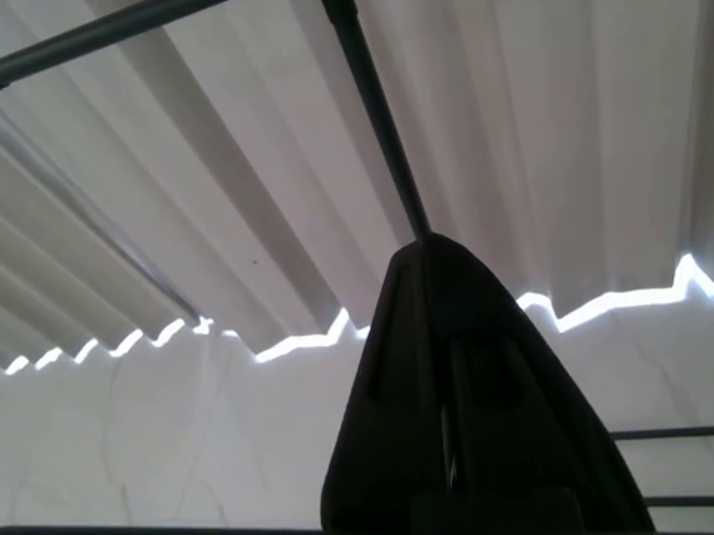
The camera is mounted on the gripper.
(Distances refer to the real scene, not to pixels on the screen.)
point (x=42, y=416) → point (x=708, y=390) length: 209.6 cm
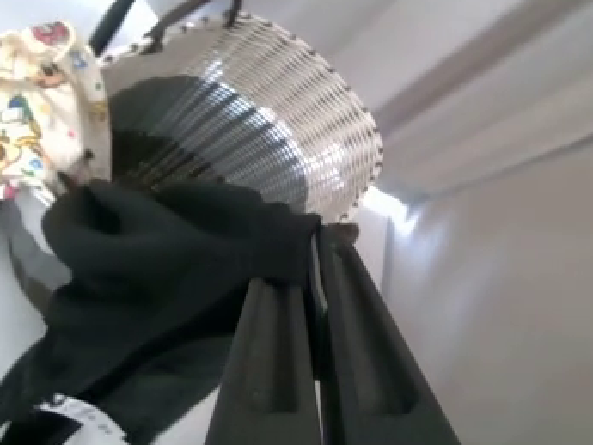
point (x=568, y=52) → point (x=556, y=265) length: 43.2 cm
